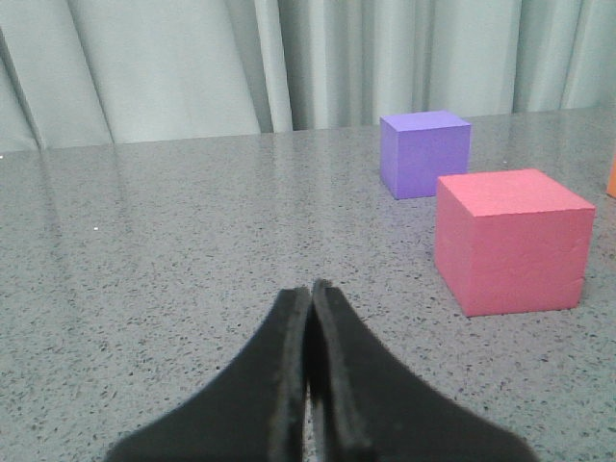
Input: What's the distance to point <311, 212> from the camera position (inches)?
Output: That's 15.3 in.
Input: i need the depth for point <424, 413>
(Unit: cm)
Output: Close to 6.6 cm.
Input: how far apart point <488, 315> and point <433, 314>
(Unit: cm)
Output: Estimated: 2.8 cm.
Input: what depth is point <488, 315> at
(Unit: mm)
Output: Maybe 251 mm.
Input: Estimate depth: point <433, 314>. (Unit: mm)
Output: Looks like 254 mm.
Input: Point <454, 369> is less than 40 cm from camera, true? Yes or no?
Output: yes
